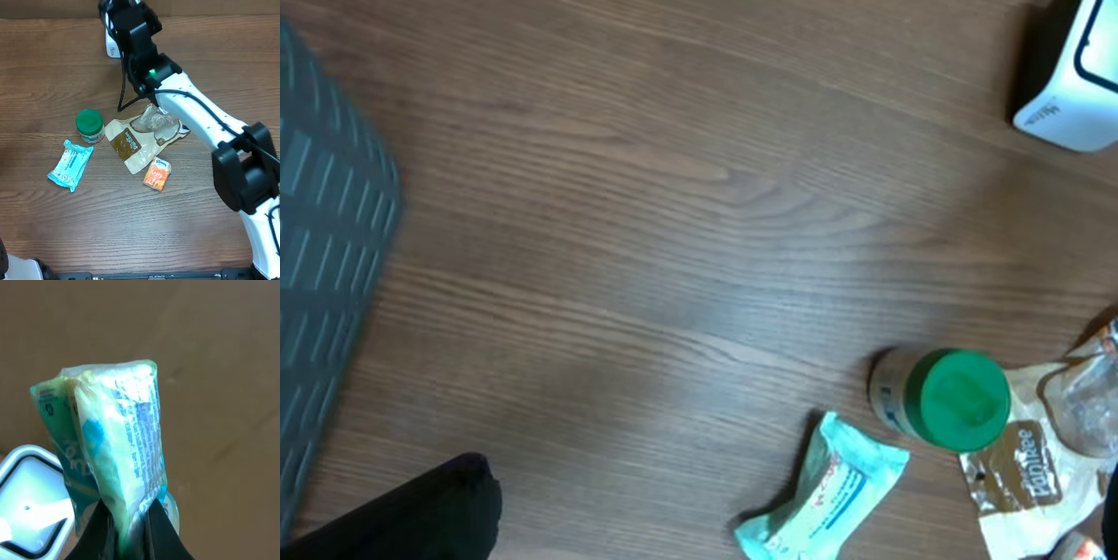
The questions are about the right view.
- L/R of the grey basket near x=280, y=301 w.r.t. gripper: left
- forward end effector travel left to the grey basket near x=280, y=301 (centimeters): 15
